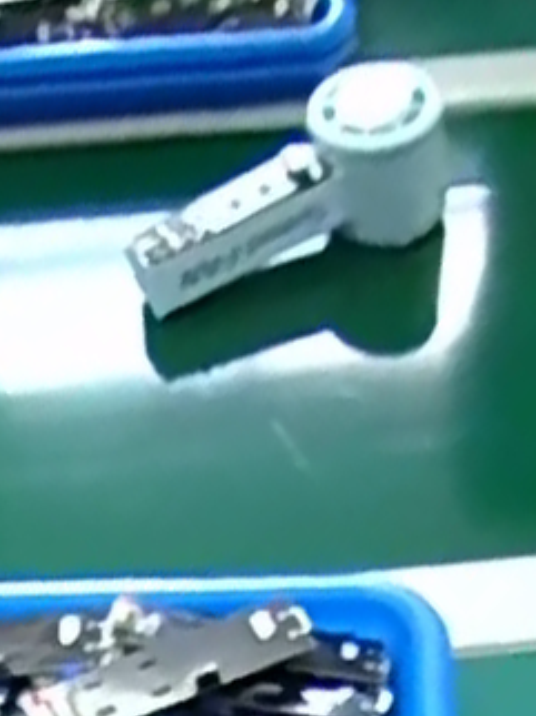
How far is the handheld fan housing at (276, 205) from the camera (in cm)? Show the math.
Edge pixels: (126, 249), (448, 153)
Actual span ~ 14.7 cm
Apparent span = sqrt((448 - 126)**2 + (249 - 153)**2) = 336 px
Focal length ~ 1500 px
Distance from the camera = focal length * actual span / apparent span = 1500 * 14.7 / 336 = 65.6 cm
